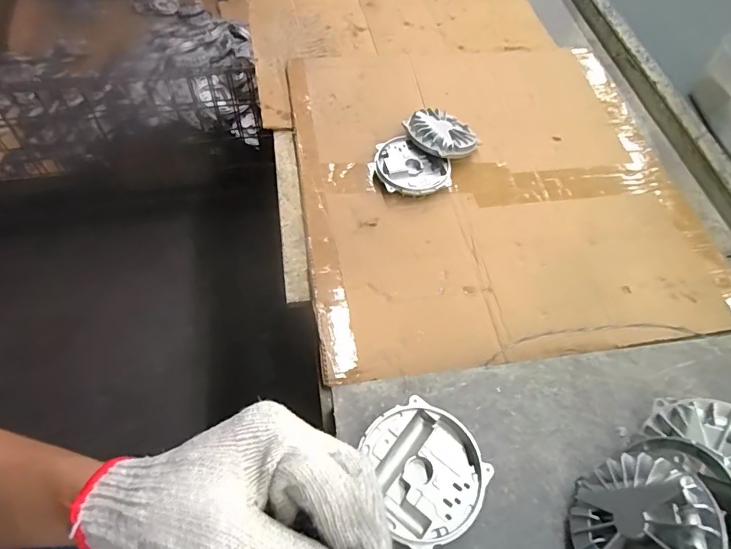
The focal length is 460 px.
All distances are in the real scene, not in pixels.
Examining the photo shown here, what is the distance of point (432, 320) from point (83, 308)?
52.41 inches

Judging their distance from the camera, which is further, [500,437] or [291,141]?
[291,141]

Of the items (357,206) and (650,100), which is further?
(650,100)

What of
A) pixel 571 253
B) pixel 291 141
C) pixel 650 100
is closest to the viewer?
pixel 571 253

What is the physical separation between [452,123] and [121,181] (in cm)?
111.7

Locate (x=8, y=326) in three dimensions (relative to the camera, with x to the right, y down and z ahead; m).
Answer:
(-1.096, 0.159, 1.409)

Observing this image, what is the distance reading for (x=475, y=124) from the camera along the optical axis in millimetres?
759

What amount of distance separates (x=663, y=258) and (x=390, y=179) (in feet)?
1.301

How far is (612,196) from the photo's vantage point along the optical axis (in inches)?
27.31

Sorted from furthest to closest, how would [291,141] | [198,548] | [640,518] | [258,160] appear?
1. [258,160]
2. [291,141]
3. [640,518]
4. [198,548]

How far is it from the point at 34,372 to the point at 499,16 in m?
1.602

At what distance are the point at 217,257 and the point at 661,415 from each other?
4.382 ft

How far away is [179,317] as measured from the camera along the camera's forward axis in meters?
1.508

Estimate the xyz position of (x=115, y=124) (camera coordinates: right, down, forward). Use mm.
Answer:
(-734, -439, 1346)

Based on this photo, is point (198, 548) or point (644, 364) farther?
point (644, 364)

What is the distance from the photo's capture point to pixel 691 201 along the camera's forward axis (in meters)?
0.716

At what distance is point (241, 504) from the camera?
0.697 ft

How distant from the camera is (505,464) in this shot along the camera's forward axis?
0.418 m

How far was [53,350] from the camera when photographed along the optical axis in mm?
1435

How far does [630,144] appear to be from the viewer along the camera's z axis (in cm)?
77.2

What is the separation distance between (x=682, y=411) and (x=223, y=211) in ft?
4.332

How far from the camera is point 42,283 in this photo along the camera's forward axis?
1.437 metres

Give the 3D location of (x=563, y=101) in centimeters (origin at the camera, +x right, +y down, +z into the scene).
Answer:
(34.7, -30.2, 80.3)
